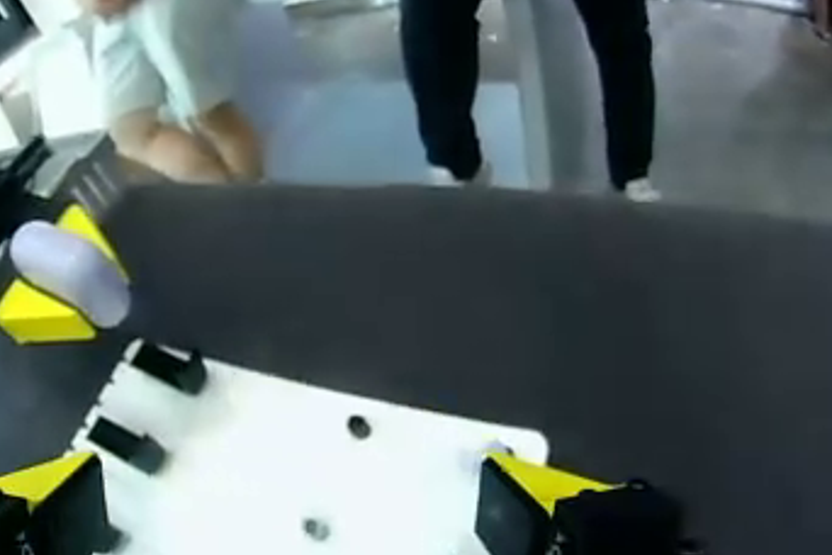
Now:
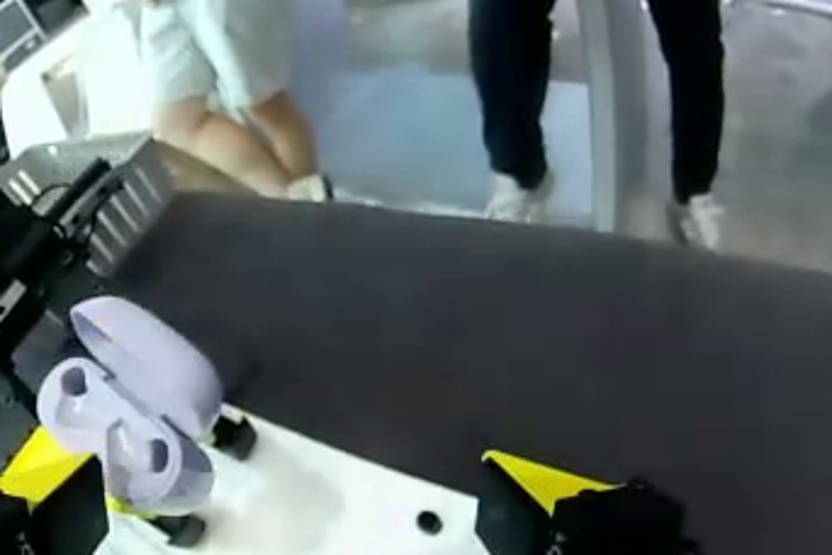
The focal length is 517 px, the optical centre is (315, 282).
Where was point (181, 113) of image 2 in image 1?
[132, 124]
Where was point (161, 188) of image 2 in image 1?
[117, 180]
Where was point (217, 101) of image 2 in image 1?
[167, 112]
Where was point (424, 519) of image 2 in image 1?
[353, 423]
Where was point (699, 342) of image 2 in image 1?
[597, 266]
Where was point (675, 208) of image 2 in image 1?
[612, 195]
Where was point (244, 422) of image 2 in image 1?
[194, 360]
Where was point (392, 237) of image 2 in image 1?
[323, 204]
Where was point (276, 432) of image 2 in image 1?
[225, 368]
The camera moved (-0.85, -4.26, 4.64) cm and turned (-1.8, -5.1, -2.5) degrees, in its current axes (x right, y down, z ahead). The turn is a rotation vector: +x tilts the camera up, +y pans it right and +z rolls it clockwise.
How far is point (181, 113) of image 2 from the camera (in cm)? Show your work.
Match in image 1: (132, 124)
Lens distortion: too large to triangulate
Estimated depth ≈ 120.6 cm
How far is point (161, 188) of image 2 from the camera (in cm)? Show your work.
Match in image 1: (117, 180)
Lens distortion: too large to triangulate
Estimated depth ≈ 50.8 cm
